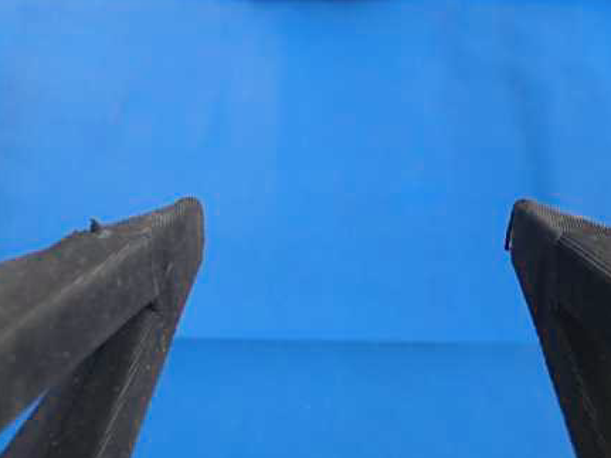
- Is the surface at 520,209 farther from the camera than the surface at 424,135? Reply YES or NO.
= NO
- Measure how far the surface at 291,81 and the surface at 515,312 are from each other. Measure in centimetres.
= 19.0
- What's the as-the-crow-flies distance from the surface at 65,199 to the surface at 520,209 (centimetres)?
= 34.8
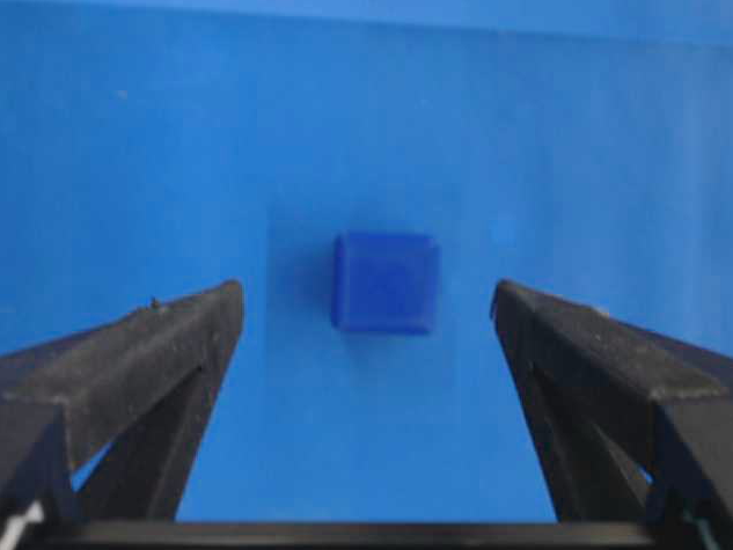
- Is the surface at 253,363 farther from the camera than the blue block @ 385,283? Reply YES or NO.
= YES
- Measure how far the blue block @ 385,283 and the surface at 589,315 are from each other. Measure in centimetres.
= 14.2
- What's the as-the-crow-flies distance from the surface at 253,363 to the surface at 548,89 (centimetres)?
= 17.0
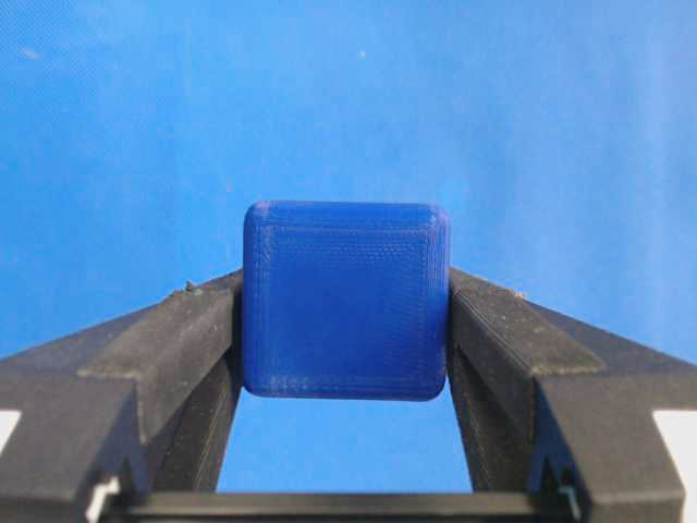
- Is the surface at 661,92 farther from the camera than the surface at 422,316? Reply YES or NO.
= YES
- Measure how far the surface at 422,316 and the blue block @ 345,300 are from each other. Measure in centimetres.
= 1.5
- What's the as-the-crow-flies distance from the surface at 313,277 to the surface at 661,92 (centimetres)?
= 20.4
